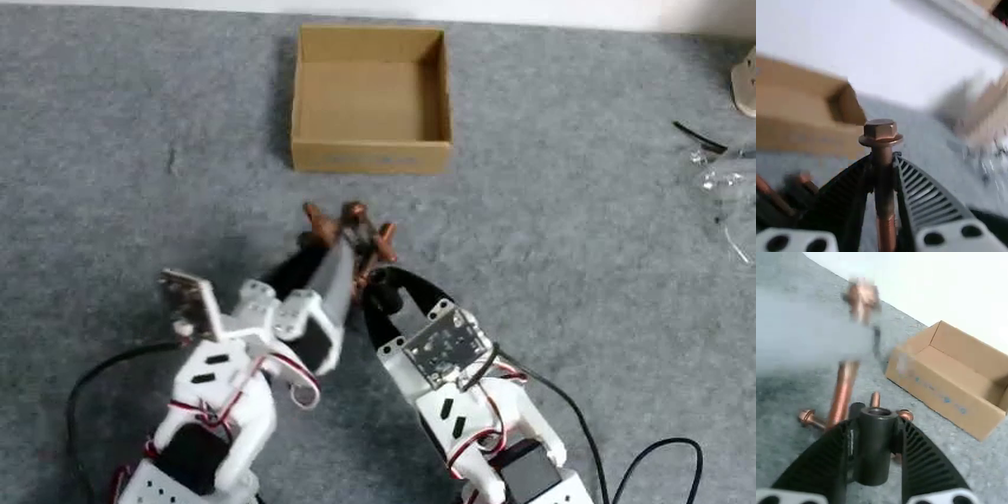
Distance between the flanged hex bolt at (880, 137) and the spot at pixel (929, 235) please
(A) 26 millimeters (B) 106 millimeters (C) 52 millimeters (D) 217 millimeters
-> (C)
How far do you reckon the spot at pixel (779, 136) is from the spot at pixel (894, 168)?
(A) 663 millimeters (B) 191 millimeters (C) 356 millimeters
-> (B)
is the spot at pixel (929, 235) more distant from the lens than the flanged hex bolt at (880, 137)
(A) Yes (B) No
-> (B)
